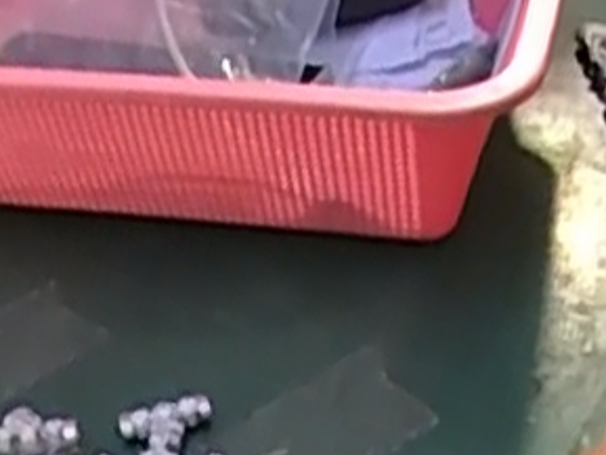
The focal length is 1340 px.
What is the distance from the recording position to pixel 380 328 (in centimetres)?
46.5

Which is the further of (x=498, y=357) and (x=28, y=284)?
(x=28, y=284)

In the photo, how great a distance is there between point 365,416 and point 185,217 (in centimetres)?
12.2

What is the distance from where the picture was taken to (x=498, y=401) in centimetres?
43.7

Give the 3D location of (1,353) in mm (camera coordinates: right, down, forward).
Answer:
(-106, 44, 465)

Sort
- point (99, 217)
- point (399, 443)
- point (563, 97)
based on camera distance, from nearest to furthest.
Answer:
1. point (399, 443)
2. point (99, 217)
3. point (563, 97)

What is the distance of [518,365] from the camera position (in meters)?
0.448

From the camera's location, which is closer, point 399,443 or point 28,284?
point 399,443

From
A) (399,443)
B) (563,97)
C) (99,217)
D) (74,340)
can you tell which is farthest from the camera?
(563,97)

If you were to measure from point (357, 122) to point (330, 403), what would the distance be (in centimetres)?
9.2

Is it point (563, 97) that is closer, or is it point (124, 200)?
point (124, 200)

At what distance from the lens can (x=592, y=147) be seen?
0.543 m

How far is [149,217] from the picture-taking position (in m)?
0.519

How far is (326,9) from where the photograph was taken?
1.779 feet

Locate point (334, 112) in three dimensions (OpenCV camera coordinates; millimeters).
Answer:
(10, -37, 435)

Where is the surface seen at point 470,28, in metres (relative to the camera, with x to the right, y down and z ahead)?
(0.071, -0.085, 0.576)

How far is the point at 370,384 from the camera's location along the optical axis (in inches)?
17.52

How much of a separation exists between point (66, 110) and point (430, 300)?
14.6 cm

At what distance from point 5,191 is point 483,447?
21.5 centimetres

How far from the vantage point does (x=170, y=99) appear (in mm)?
453

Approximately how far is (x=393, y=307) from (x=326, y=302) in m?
0.025

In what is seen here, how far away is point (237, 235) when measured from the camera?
51.2 cm

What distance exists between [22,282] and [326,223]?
0.116 metres
